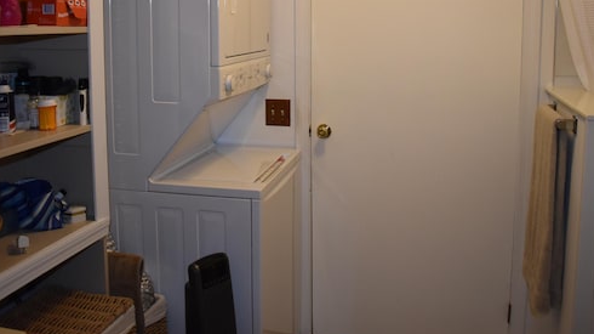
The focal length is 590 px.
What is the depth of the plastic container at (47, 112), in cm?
165.9
